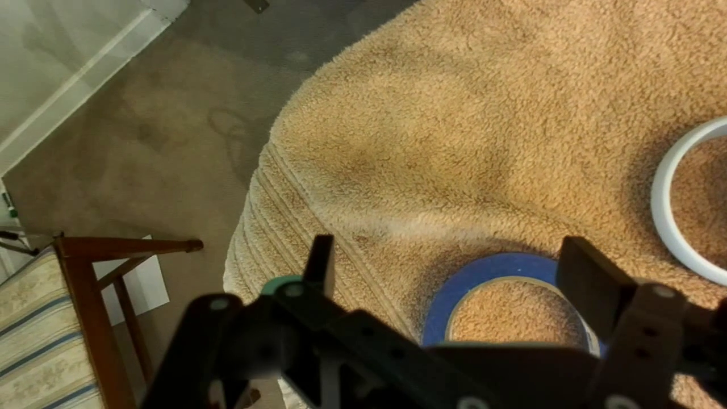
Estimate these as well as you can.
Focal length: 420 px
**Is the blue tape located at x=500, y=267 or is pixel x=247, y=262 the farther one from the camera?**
I think pixel x=247, y=262.

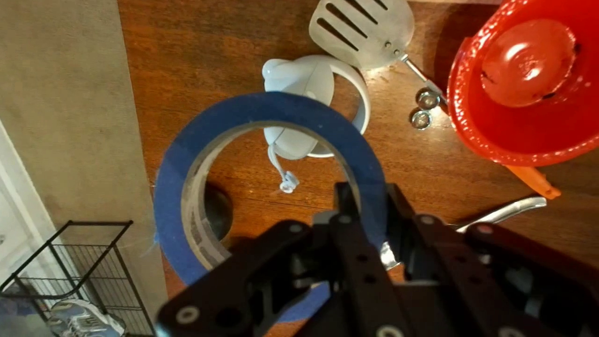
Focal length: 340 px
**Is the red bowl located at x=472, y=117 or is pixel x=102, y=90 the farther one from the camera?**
I think pixel x=102, y=90.

